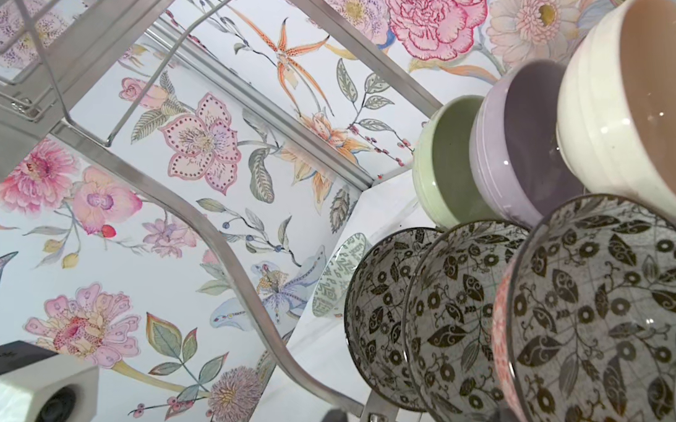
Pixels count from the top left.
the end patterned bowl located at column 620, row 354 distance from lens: 184 millimeters
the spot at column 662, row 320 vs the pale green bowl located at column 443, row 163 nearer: the spot at column 662, row 320
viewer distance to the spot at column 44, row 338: 719 millimeters
